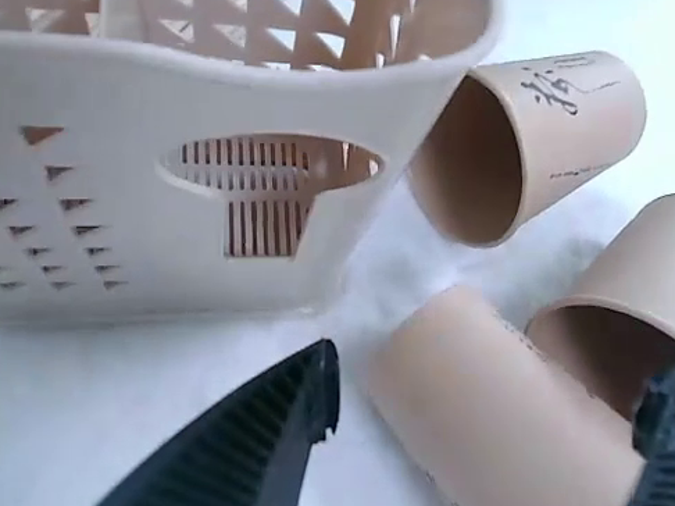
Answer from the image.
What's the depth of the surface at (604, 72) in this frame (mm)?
That's 242 millimetres.
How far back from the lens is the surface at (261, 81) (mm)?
About 118 millimetres from the camera.
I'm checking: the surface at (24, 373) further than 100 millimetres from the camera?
yes
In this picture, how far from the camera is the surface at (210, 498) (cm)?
About 8.8 centimetres from the camera.
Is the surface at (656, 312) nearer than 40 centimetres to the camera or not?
yes
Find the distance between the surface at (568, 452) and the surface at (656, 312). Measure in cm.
About 5.0 centimetres apart.
